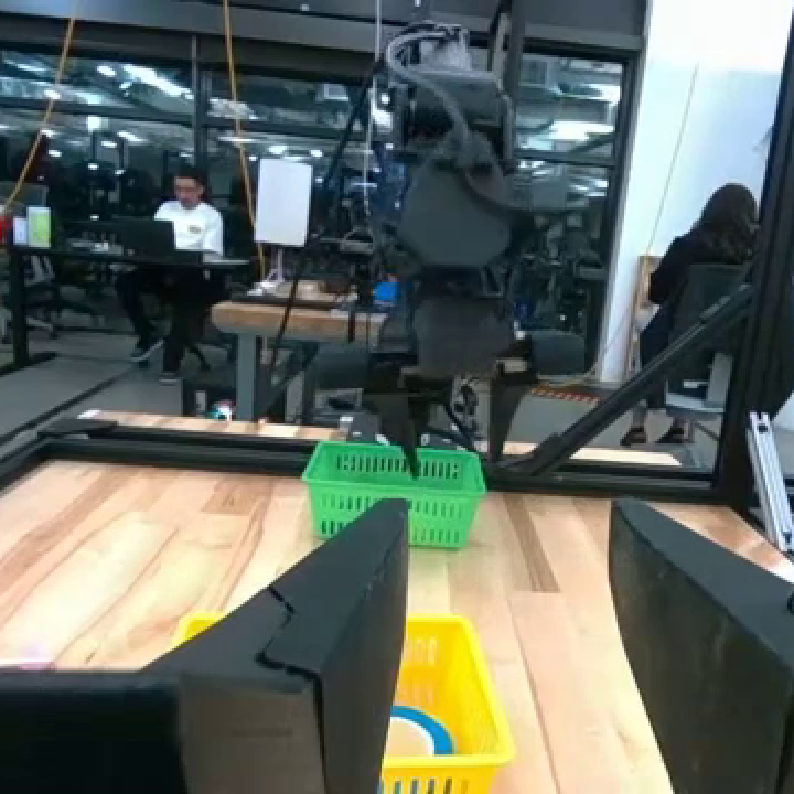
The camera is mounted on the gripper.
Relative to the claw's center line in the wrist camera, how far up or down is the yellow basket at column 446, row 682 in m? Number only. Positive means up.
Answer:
-0.219
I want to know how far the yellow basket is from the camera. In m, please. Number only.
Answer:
0.388
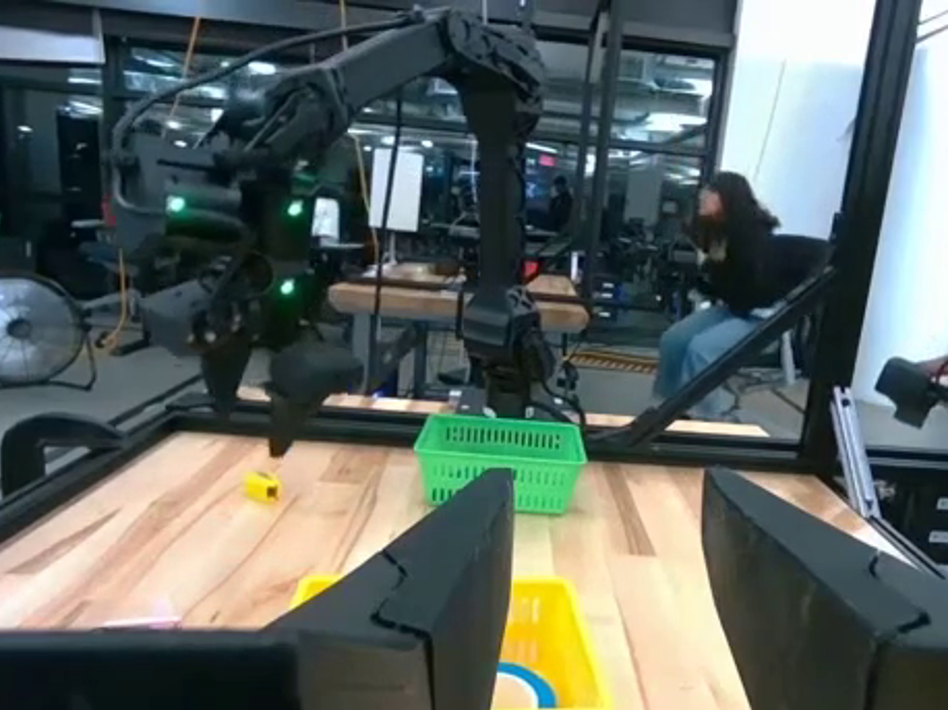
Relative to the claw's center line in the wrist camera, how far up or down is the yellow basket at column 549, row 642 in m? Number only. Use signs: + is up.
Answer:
-0.220
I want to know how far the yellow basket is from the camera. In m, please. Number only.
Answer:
0.387
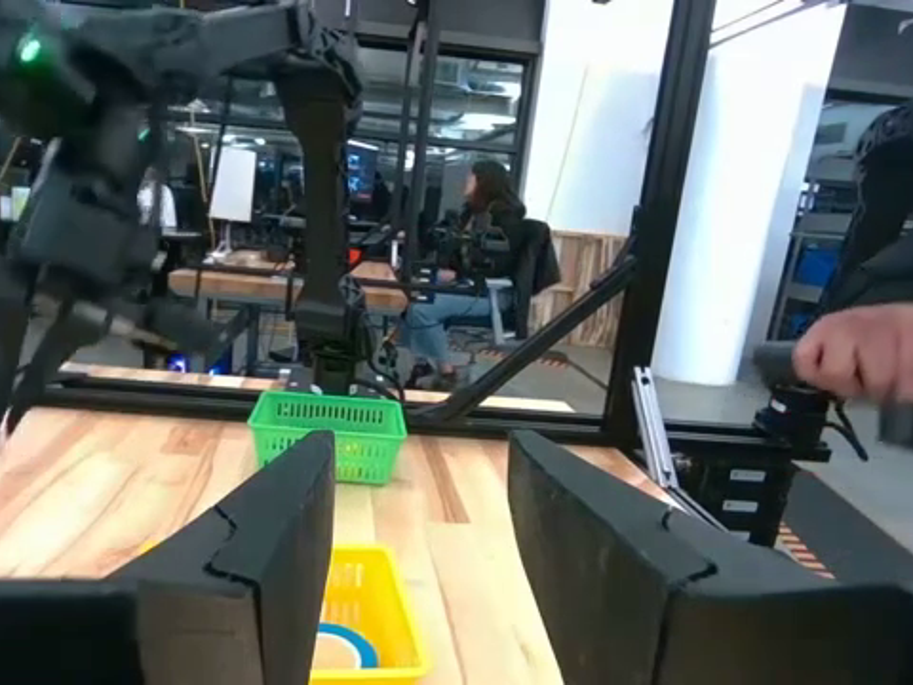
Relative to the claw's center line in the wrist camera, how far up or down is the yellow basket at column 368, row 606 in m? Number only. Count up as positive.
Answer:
-0.228
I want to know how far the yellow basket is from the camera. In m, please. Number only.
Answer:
0.385
